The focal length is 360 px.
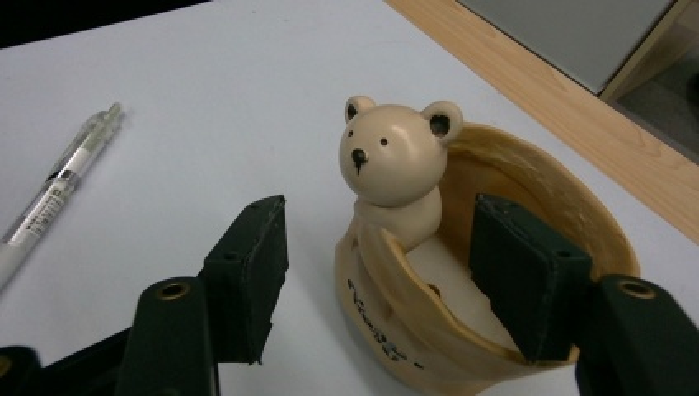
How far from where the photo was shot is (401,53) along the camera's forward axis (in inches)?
10.70

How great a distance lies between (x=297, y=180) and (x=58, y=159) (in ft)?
0.431

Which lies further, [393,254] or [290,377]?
[290,377]

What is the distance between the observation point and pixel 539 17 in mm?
1211

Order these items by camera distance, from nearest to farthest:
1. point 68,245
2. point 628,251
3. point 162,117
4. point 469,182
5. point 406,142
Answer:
point 406,142 < point 628,251 < point 469,182 < point 68,245 < point 162,117

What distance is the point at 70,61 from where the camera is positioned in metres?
0.239

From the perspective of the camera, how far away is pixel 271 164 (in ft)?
0.668

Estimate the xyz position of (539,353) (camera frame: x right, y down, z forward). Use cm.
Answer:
(3.9, 3.1, 7.2)

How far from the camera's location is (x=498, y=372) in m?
0.077

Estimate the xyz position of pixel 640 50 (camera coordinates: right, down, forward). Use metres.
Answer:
(0.861, -0.437, 1.045)

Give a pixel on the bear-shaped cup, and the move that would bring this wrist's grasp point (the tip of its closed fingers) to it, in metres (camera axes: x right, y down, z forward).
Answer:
(460, 273), offset (0.044, 0.027, 0.056)

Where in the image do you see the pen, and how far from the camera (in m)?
[50,198], 0.171 m

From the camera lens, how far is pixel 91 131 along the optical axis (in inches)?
7.69

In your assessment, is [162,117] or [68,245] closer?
[68,245]

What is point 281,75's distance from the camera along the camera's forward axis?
248 mm

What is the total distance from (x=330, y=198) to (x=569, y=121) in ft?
0.674

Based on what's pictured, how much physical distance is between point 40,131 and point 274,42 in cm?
15.9

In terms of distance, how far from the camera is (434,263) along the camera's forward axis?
0.169m

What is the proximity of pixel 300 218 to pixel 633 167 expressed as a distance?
0.781 feet
